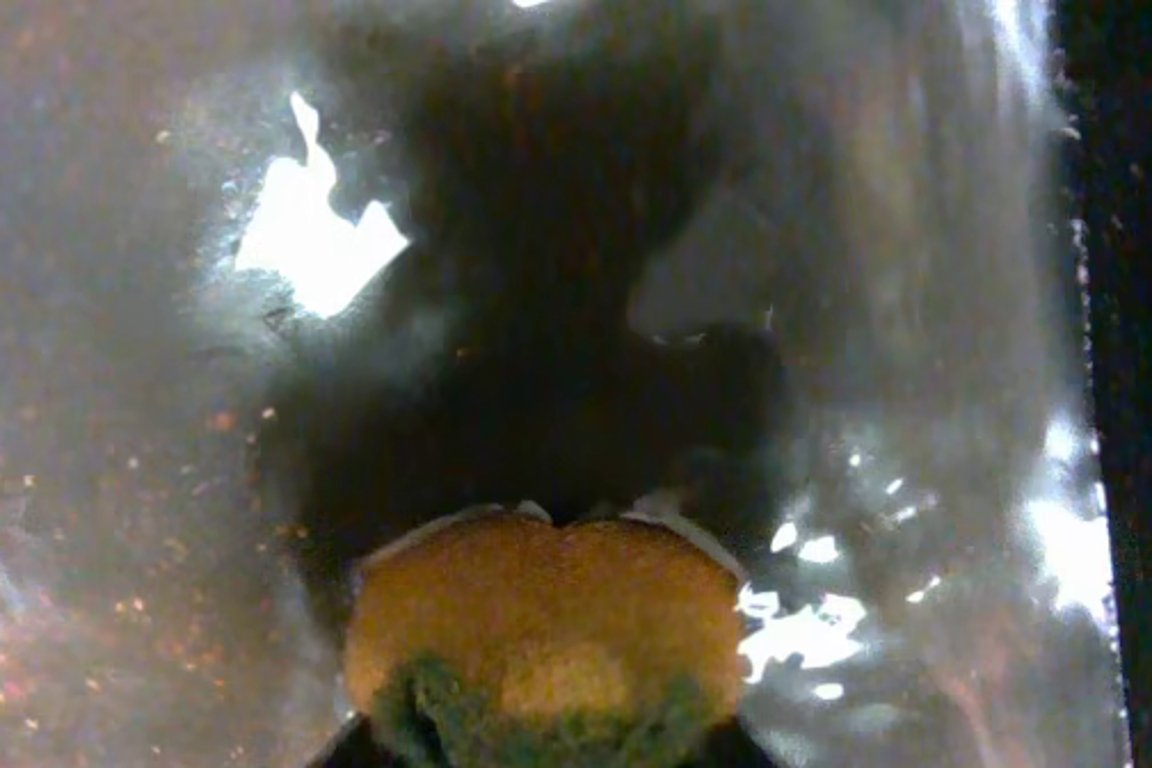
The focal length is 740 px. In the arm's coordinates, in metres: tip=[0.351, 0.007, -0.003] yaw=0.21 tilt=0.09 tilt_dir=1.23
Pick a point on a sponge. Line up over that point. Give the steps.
Sponge: at (517, 616)
Going straight down, the gripper lands at: (545, 680)
Gap right in the image ≈ -0.003 m
Gap up in the image ≈ 0.018 m
Image right, in the arm's axes = (cos(yaw), sin(yaw)) = (cos(0.21), sin(0.21)) = (0.978, 0.208)
Image up, in the arm's axes = (-sin(yaw), cos(yaw)) = (-0.208, 0.978)
Move = gap right * image right + gap up * image up = -0.003 * (0.978, 0.208) + 0.018 * (-0.208, 0.978) = (-0.007, 0.017) m
Goal = tip + move = (0.351, 0.007) + (-0.007, 0.017) = (0.344, 0.024) m
Length of the move = sqrt((-0.007)^2 + 0.017^2) = 0.018 m
Lined up before moving (within 0.02 m)? 0.018 < 0.02, so yes
